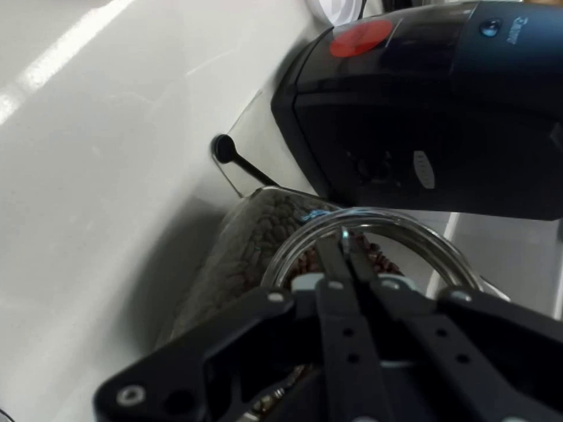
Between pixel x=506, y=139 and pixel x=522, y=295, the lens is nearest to pixel x=506, y=139.
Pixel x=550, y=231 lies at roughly 409 millimeters from the camera.
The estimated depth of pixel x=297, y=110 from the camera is 353 millimeters.
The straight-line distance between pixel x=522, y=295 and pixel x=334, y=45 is 274 millimeters.
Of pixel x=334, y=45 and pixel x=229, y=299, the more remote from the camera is pixel x=334, y=45.
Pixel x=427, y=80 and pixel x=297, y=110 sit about 104 millimeters from each other.
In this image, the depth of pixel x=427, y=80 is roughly 294 millimeters.
